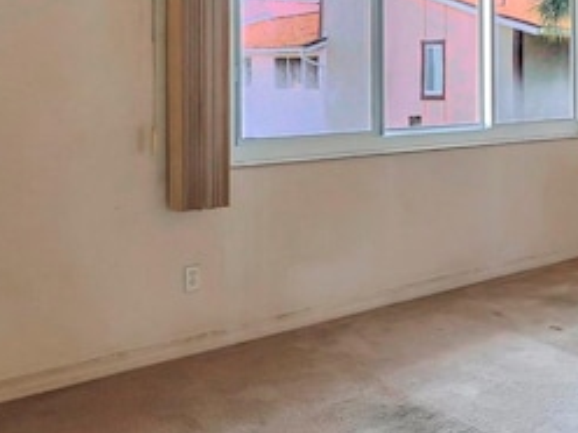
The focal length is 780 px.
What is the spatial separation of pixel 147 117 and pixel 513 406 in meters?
1.88

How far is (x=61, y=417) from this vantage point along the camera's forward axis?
299 centimetres

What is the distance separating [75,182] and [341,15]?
1603 mm

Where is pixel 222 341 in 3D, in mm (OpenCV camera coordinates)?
(-292, 561, 3667)

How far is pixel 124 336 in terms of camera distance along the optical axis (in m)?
3.41

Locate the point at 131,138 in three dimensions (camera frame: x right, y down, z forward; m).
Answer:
(-0.65, -0.33, 3.31)

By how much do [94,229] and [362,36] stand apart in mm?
1709

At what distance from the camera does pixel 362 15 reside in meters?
4.00

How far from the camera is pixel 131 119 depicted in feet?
10.8

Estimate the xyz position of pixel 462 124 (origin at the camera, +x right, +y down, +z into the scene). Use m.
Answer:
(1.05, -0.56, 4.57)

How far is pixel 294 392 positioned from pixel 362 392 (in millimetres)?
264

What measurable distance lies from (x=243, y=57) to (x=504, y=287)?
208 cm

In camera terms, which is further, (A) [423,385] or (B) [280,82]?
(B) [280,82]

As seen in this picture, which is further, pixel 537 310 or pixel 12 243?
pixel 537 310

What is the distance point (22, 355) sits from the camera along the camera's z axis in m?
3.18

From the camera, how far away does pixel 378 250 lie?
4.16 meters

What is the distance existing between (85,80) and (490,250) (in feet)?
8.73

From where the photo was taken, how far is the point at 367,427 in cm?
280

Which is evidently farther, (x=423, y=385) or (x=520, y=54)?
(x=520, y=54)

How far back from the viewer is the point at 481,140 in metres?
4.56

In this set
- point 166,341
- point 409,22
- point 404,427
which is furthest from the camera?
point 409,22

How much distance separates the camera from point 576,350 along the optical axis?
346 centimetres

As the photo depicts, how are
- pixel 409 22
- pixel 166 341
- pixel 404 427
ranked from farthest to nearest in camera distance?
1. pixel 409 22
2. pixel 166 341
3. pixel 404 427
